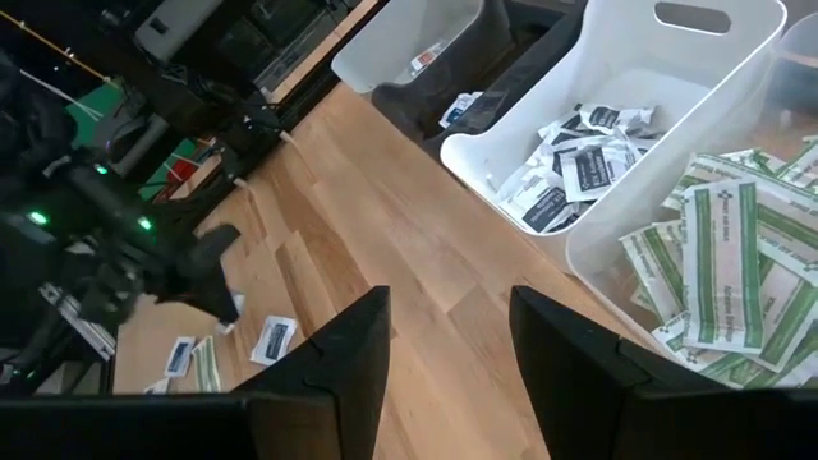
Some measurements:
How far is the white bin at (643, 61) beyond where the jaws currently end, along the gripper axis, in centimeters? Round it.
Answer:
Around 27 cm to go.
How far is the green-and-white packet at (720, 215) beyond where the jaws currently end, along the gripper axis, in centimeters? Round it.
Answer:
Around 11 cm to go.
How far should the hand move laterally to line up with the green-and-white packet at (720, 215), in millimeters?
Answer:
That's 151 mm right.
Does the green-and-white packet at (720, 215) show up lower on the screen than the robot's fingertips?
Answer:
No.
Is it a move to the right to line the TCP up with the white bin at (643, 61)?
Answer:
Yes
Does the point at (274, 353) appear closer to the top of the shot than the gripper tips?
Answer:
No.
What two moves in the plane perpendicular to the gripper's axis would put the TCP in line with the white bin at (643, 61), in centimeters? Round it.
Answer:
The gripper should go 18 cm right and 7 cm up.
